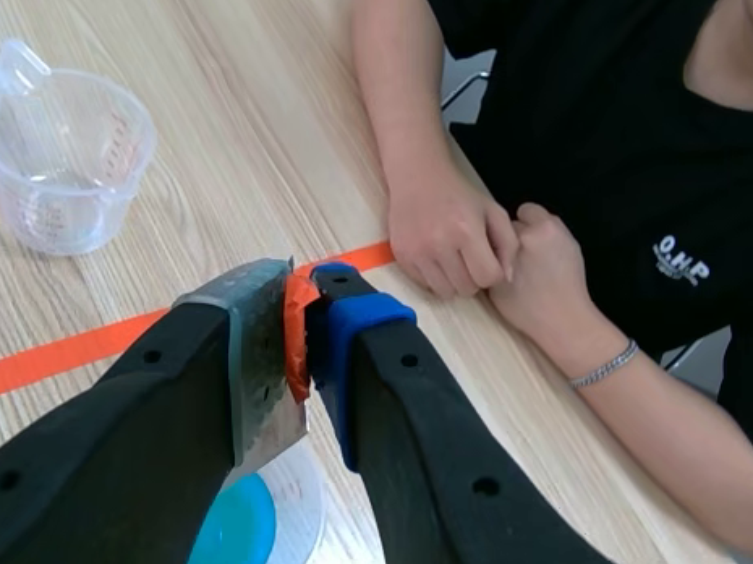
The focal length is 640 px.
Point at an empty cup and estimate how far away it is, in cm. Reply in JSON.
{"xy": [65, 154], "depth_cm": 42.1}
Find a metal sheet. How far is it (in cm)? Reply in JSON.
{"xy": [258, 360], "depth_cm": 11.3}
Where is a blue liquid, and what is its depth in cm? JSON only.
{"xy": [233, 537], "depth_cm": 35.4}
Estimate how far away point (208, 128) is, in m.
0.513
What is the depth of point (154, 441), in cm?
8.1
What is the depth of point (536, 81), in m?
0.603
